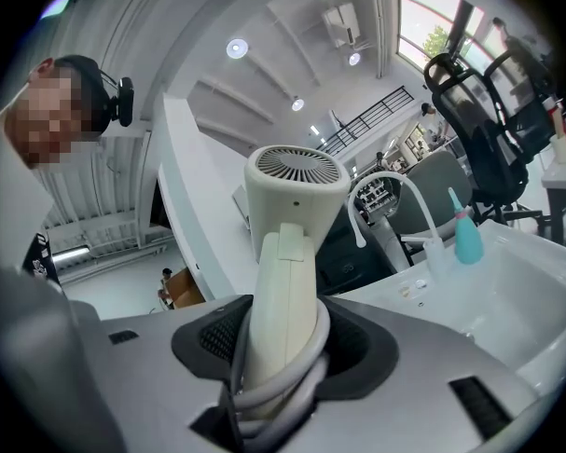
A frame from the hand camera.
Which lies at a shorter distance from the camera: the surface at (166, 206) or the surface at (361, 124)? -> The surface at (166, 206) is closest.
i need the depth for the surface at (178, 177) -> I'd estimate 59 centimeters.
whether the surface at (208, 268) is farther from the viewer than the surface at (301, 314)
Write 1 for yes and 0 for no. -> 1
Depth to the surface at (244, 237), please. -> Around 71 centimeters.
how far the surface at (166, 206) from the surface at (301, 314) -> Just about 190 centimeters.
